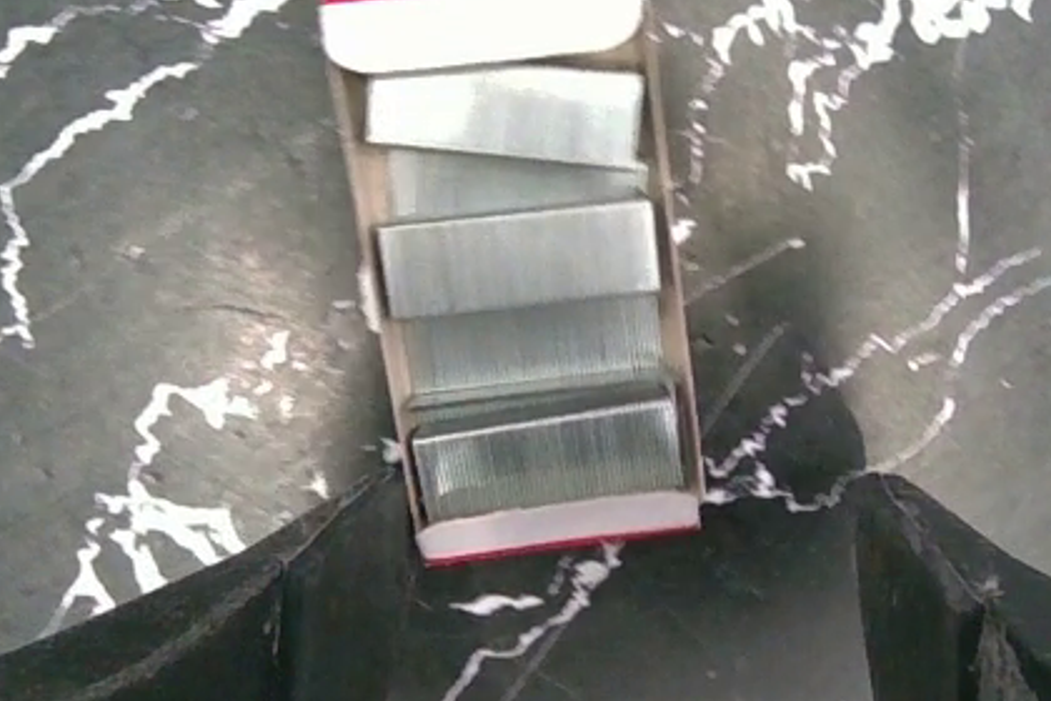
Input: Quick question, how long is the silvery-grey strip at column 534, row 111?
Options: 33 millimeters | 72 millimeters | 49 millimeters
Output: 33 millimeters
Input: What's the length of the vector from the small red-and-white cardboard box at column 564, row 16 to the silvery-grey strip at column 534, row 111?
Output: 12 millimeters.
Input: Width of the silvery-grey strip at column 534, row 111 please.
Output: 11 millimeters.
